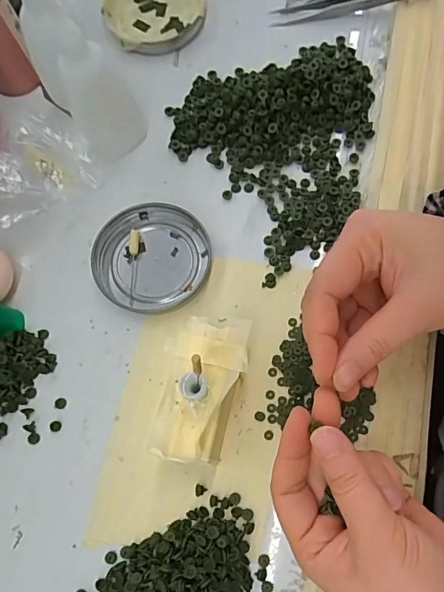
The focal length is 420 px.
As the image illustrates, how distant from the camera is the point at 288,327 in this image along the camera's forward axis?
10.99 inches

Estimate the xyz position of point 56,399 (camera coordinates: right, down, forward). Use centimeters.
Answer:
(-10.6, 7.1, 28.2)

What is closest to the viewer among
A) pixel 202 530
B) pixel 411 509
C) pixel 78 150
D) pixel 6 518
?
pixel 411 509

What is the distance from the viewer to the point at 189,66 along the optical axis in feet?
1.257

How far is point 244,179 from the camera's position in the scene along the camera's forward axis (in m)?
0.328

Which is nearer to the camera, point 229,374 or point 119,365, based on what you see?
point 229,374

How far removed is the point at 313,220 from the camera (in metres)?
0.304

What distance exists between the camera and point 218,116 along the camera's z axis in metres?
0.342

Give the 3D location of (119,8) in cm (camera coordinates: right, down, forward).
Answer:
(-7.6, -22.2, 41.1)

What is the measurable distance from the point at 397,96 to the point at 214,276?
7.67 inches

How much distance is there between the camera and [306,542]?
182mm

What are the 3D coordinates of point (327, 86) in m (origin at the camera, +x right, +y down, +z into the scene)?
(0.080, -0.146, 0.332)

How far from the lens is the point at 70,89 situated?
0.315 metres

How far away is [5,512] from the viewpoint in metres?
0.257

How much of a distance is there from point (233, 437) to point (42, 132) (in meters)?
0.260

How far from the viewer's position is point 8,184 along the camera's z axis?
13.21 inches

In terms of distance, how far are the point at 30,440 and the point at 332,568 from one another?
0.203 m

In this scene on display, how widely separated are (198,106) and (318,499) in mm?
298

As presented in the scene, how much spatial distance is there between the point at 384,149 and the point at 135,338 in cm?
22.4

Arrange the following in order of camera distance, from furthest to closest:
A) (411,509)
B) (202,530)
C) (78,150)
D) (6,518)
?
(78,150) > (6,518) > (202,530) > (411,509)

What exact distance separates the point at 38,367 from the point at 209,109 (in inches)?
8.77

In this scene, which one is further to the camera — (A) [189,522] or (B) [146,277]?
(B) [146,277]

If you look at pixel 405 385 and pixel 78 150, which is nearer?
pixel 405 385
